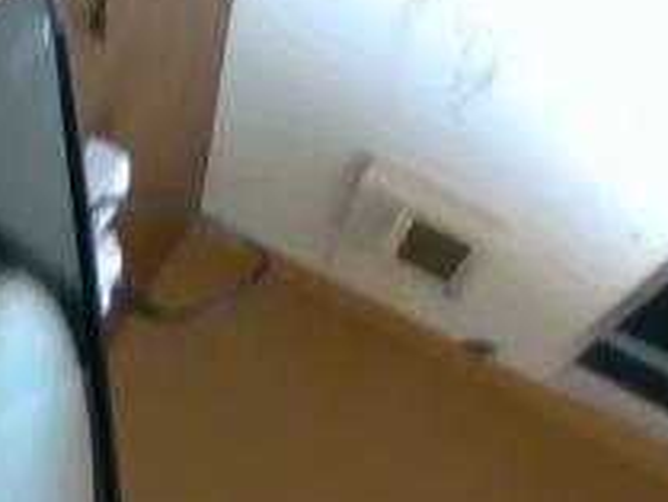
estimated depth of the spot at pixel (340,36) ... 78.5cm
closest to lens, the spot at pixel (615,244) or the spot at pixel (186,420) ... the spot at pixel (615,244)
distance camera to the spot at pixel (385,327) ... 106.5cm
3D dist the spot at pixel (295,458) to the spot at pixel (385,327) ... 16.8cm
